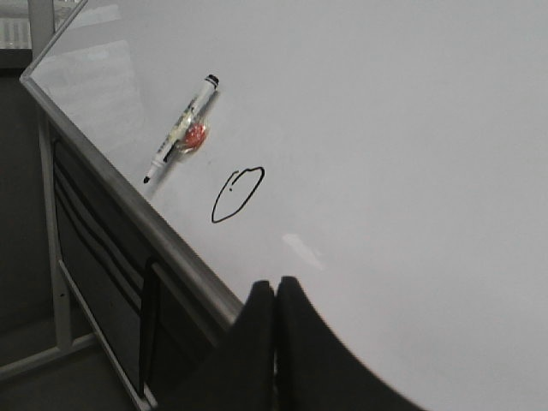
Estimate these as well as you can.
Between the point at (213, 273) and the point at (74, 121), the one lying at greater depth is the point at (74, 121).
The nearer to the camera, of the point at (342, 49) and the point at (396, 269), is the point at (396, 269).
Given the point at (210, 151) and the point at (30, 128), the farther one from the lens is the point at (30, 128).
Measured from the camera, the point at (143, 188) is 47.3 centimeters away.
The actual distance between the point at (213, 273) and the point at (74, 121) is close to 37.8 centimeters.
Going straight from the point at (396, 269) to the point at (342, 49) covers 22.2 centimeters.
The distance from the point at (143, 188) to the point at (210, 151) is 9.5 centimeters.
